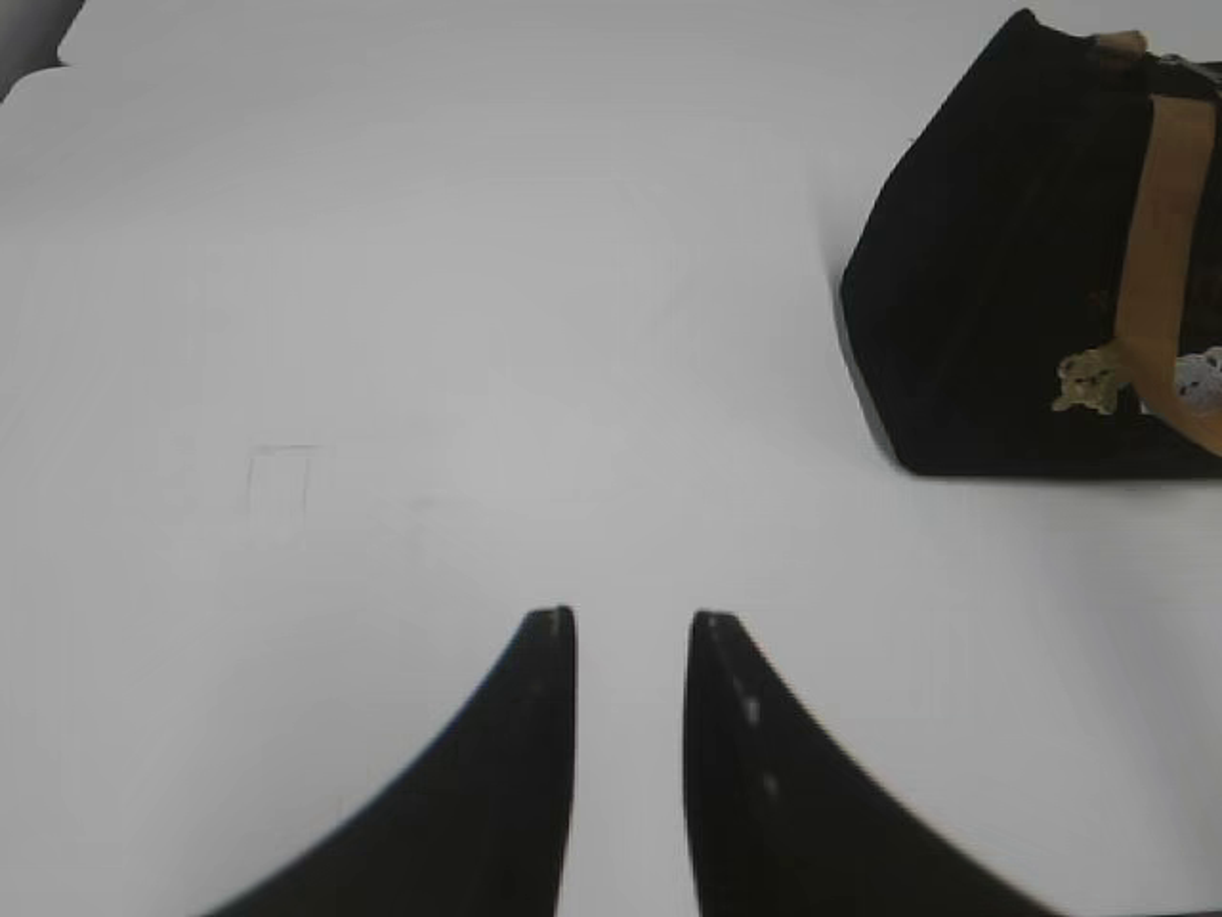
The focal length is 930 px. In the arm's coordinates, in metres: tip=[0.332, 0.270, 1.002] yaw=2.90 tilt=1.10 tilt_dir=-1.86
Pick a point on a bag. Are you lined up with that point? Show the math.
Bag: pixel (1012, 287)
Going straight down, the gripper lands: below the image
Error right in the image ≈ 0.151 m
Error up in the image ≈ 0.216 m
Image right, in the arm's axes = (cos(yaw), sin(yaw)) = (cos(2.90), sin(2.90)) = (-0.971, 0.239)
Image up, in the arm's axes = (-sin(yaw), cos(yaw)) = (-0.239, -0.971)
Move = error right × image right + error up × image up = 0.151 × (-0.971, 0.239) + 0.216 × (-0.239, -0.971) = (-0.198, -0.174) m
Target = tip + move = (0.332, 0.270) + (-0.198, -0.174) = (0.134, 0.096) m
Distance to move = √((-0.198)² + (-0.174)²) = 0.264 m
Lined up (within 0.02 m)? 0.264 ≥ 0.02, so no
